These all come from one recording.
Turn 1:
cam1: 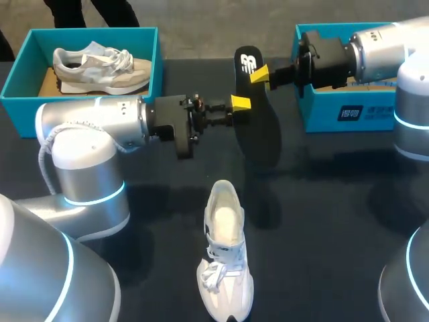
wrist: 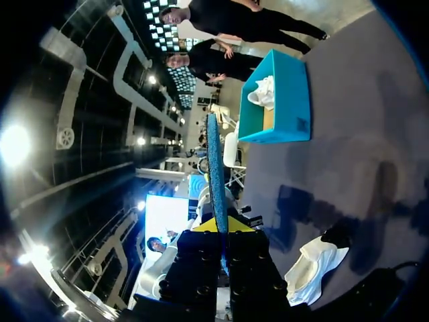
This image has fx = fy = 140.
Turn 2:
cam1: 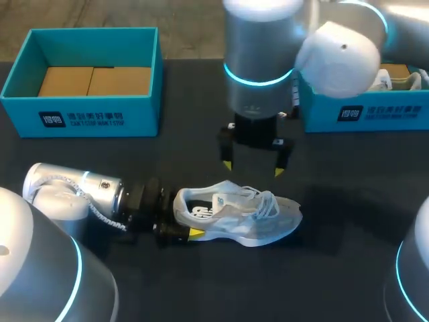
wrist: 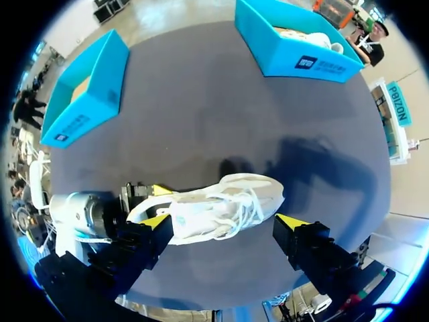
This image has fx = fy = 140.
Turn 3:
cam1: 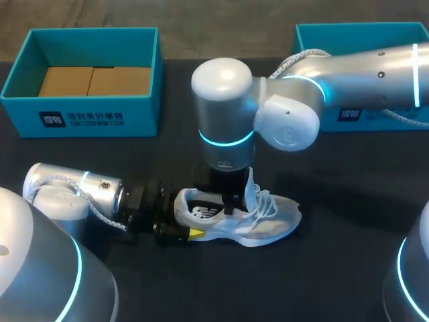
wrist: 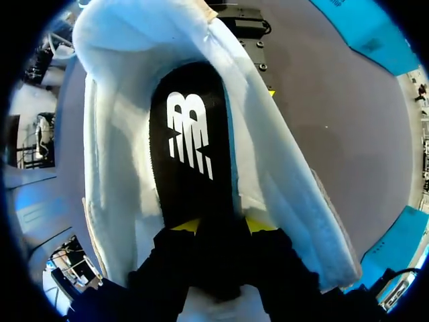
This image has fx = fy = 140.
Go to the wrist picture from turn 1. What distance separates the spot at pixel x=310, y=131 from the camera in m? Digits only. 0.37
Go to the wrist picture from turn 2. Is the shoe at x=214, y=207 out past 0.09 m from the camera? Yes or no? yes
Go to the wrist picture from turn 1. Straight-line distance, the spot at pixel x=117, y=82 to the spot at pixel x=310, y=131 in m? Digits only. 5.65
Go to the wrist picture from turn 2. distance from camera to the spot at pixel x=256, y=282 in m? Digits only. 0.28
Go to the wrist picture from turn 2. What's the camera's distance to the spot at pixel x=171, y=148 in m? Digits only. 0.29
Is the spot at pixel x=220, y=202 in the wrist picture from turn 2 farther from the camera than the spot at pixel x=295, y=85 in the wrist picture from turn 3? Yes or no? yes
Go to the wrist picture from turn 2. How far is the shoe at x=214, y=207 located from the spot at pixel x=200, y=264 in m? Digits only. 0.20
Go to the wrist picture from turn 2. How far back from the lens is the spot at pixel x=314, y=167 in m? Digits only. 0.30
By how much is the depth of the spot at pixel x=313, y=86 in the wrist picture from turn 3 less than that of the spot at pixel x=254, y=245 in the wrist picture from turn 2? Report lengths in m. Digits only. 0.17
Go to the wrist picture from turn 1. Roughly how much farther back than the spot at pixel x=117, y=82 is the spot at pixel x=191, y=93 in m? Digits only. 3.47
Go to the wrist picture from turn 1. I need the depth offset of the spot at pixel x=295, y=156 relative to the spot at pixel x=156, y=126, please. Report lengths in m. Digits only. -6.17
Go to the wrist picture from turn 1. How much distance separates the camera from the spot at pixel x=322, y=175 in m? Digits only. 0.32
